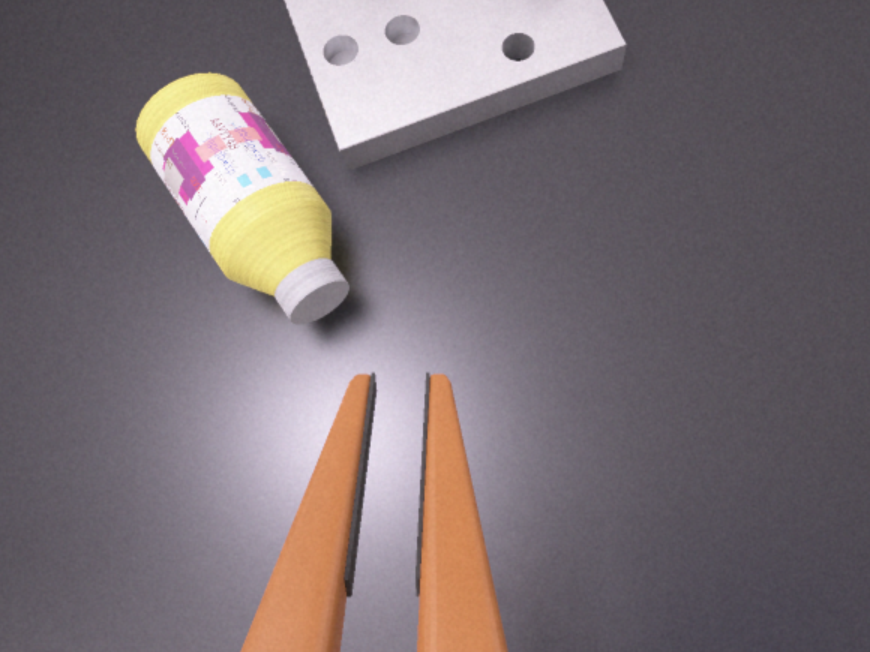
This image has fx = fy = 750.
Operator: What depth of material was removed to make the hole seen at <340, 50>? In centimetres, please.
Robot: 1.2
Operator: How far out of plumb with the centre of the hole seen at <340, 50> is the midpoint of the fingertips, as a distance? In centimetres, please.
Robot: 22.1
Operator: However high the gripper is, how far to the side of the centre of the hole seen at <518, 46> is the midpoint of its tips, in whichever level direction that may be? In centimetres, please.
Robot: 20.9
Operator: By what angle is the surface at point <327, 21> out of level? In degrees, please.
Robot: 0
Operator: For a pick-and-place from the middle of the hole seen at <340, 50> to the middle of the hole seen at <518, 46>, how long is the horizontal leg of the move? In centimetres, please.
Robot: 8.9
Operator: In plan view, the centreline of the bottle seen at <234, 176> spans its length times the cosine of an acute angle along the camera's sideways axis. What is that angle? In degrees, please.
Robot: 55
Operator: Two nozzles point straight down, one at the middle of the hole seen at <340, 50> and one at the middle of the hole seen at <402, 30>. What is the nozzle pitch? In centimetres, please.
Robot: 3.3
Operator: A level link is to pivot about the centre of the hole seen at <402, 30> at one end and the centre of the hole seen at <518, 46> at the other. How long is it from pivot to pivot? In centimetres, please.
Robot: 5.9
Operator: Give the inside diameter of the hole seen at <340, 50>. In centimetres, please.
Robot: 1.8
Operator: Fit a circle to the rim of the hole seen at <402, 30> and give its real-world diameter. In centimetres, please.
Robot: 1.8
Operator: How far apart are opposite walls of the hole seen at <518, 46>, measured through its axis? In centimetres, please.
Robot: 1.6
